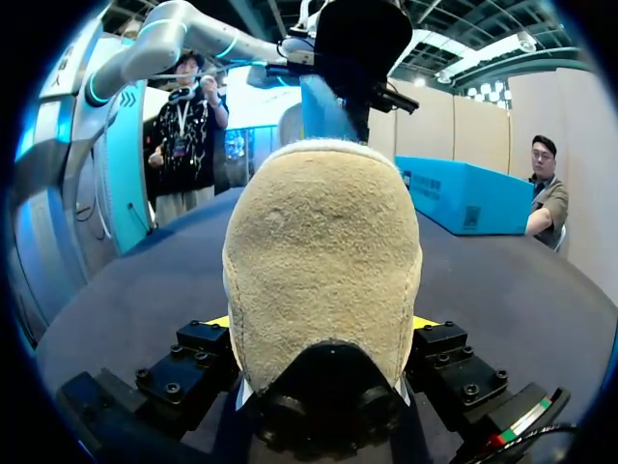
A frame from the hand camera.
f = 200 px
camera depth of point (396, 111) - 72 inches
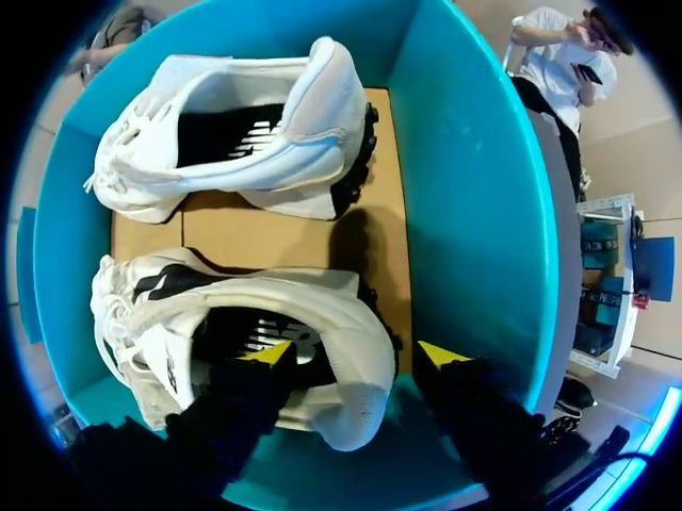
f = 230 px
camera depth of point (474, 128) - 3 inches
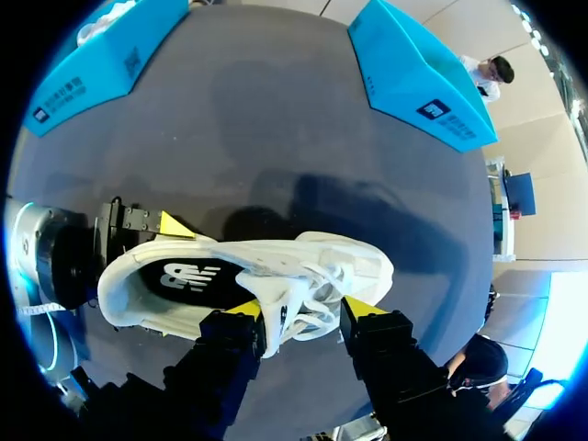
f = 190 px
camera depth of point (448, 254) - 14 inches
